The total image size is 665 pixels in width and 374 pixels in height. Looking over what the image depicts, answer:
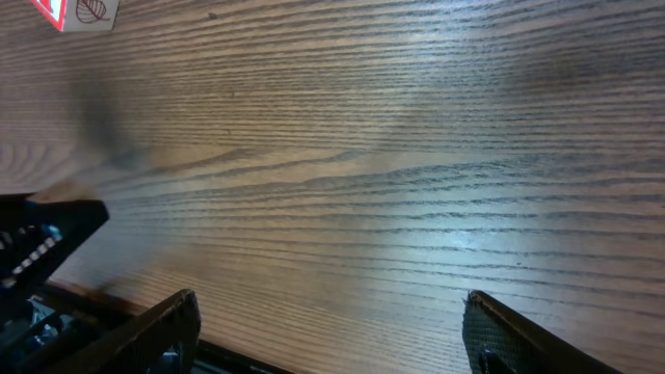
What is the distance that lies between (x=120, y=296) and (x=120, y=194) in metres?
0.159

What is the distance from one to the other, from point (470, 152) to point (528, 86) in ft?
0.113

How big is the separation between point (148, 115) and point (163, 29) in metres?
0.063

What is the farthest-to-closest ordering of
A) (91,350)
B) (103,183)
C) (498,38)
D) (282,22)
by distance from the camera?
1. (103,183)
2. (282,22)
3. (498,38)
4. (91,350)

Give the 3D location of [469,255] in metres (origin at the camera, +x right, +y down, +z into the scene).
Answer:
(0.072, 0.036, 0.173)

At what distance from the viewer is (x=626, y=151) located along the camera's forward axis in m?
0.127

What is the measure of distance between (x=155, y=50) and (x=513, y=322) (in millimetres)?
227

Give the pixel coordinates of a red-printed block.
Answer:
(79, 12)

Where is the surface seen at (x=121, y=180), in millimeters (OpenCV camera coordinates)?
(-175, -5, 280)

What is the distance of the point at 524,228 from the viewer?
0.511 ft

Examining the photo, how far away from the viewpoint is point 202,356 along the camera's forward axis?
1.061 feet

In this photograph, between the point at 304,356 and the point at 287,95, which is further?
the point at 304,356

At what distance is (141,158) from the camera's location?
25.6 centimetres

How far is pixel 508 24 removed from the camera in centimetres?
12.6

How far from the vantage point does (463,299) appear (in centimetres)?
18.6

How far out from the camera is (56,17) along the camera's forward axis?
185 millimetres

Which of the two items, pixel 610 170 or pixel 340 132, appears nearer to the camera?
pixel 610 170

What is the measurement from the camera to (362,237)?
0.648 ft
